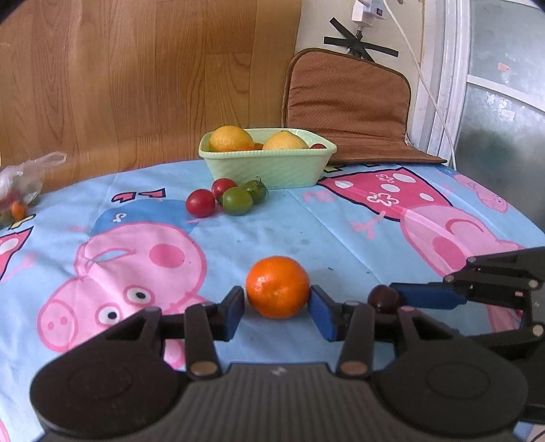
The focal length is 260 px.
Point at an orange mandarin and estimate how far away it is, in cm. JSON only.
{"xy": [278, 287], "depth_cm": 13.8}
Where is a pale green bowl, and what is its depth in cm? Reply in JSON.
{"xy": [269, 155], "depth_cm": 27.1}
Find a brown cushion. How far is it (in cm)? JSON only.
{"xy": [347, 109], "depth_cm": 51.6}
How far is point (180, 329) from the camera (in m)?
0.09
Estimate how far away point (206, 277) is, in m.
0.18
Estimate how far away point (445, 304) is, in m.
0.14
